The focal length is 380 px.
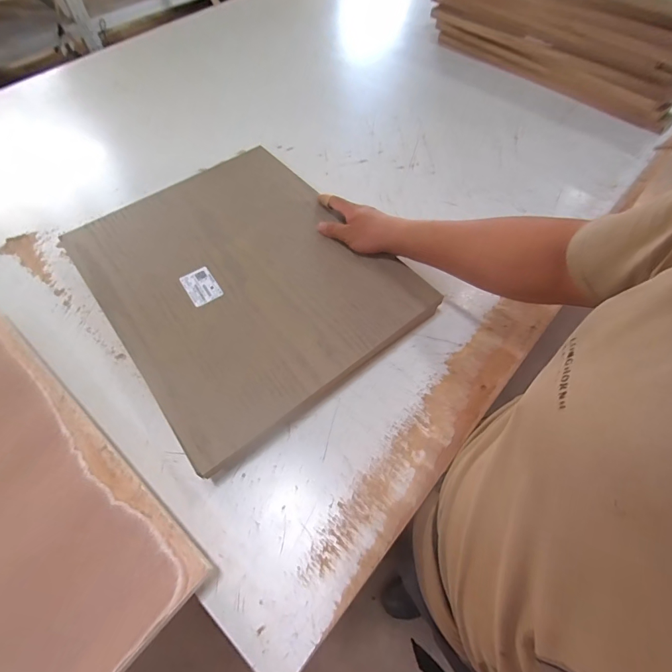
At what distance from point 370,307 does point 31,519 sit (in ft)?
1.408

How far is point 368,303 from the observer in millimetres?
502

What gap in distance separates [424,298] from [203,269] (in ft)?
1.003

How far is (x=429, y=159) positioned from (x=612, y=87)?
1.274 ft

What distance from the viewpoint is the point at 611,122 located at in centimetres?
74.6

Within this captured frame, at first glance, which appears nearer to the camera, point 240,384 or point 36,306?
point 240,384

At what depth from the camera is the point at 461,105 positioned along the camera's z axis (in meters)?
0.780

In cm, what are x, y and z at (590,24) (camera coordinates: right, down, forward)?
(47.1, -57.7, 71.0)

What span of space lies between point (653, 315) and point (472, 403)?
0.276 meters

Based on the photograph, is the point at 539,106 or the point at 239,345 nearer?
the point at 239,345

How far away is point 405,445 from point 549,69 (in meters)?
0.848

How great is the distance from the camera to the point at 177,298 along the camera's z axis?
509 mm

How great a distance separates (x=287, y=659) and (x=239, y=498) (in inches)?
5.82

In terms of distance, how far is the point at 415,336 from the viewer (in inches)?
20.38

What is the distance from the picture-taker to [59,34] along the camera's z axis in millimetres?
1586

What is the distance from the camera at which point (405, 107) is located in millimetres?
770

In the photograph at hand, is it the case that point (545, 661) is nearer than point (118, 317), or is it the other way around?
point (545, 661)

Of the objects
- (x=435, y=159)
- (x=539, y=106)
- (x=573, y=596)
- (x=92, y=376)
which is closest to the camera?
(x=573, y=596)

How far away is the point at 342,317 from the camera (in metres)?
0.493

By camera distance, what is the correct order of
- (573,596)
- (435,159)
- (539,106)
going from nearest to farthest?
(573,596) < (435,159) < (539,106)

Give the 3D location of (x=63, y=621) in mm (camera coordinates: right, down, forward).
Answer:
(-239, 251, 336)

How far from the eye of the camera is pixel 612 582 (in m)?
0.186

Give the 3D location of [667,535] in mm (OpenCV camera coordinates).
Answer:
(146, 88, 169)
